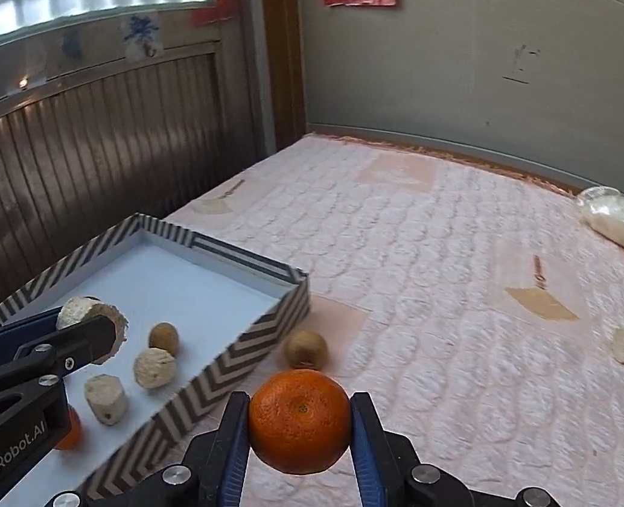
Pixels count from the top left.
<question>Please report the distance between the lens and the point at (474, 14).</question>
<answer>56.3 cm.</answer>
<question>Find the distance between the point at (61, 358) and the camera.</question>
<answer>11.2 cm.</answer>
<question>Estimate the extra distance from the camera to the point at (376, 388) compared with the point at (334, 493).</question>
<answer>5.8 cm.</answer>
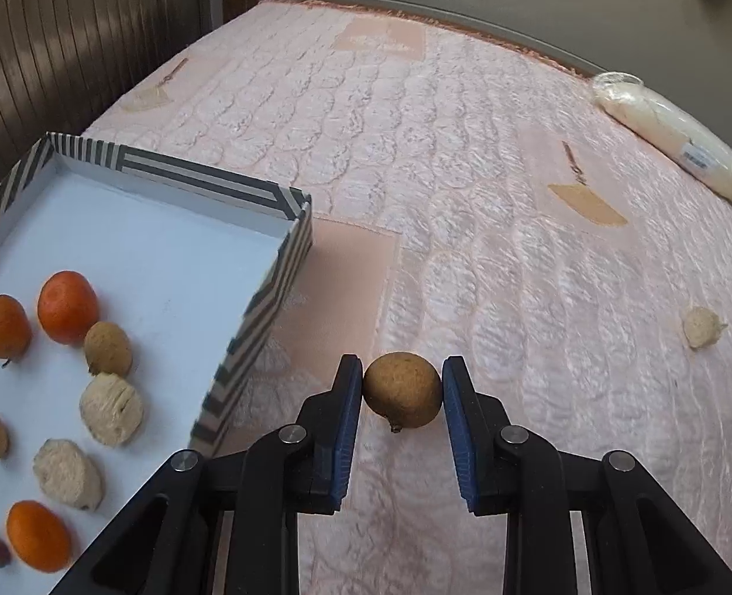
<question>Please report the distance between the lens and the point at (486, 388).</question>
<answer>15.4 cm.</answer>
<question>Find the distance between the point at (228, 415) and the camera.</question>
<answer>12.5 cm.</answer>
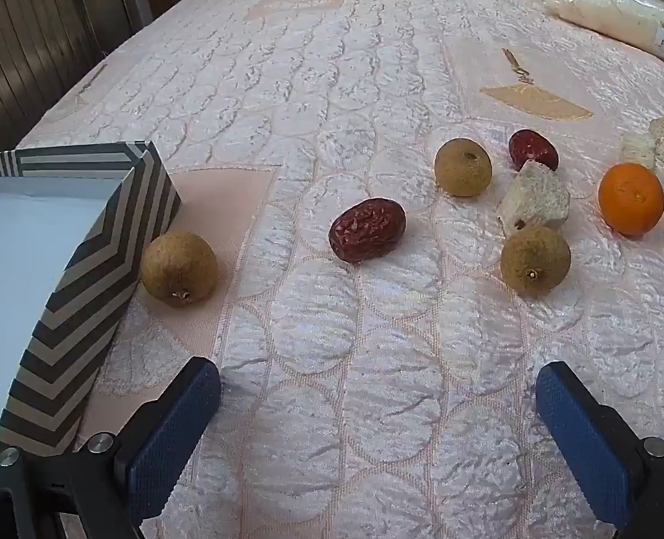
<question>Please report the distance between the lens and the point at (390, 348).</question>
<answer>11.8 cm.</answer>
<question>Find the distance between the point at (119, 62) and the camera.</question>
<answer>31.1 cm.</answer>
